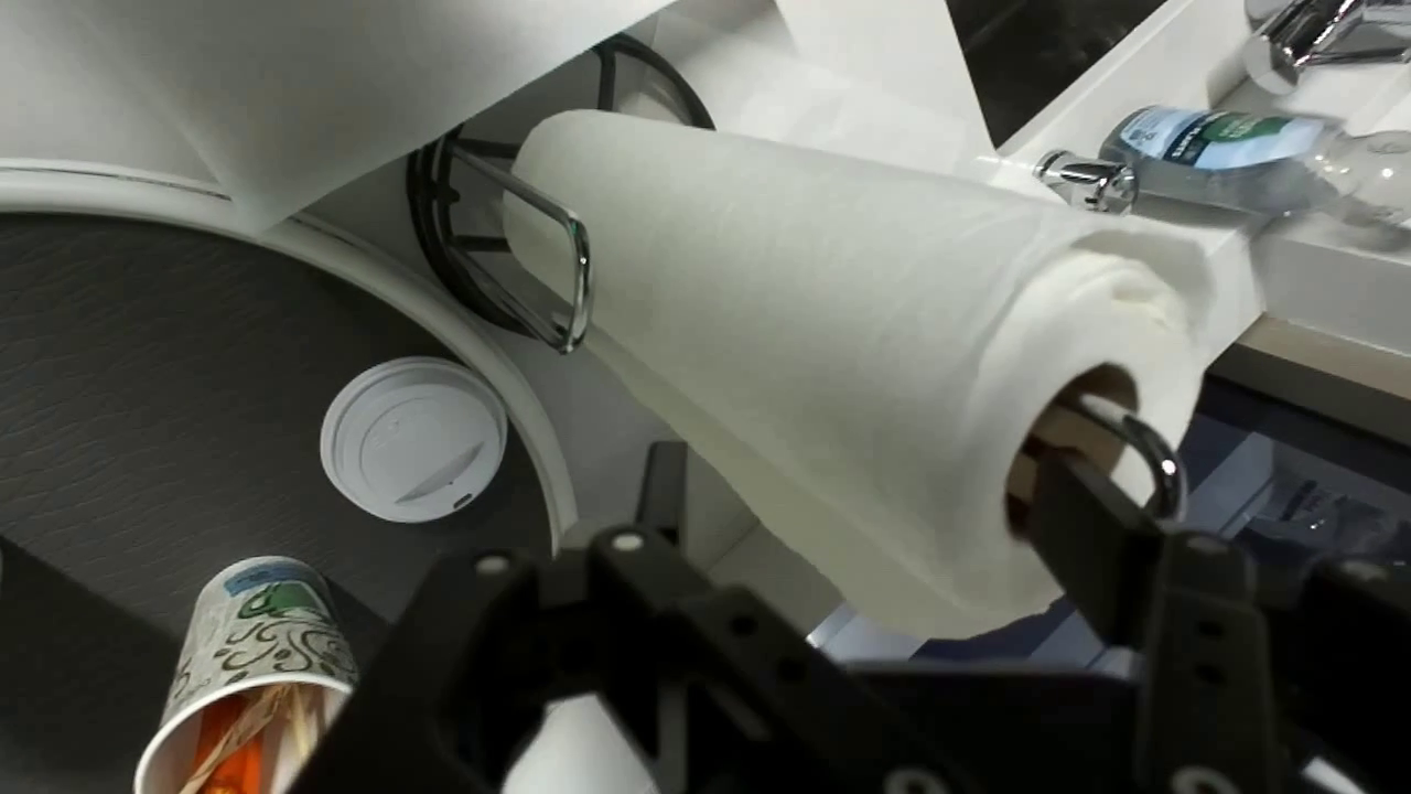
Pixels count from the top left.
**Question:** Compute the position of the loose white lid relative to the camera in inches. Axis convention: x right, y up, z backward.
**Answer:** [-5.9, -0.8, -16.1]

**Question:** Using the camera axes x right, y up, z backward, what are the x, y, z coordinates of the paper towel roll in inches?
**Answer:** [1.2, 1.0, -7.7]

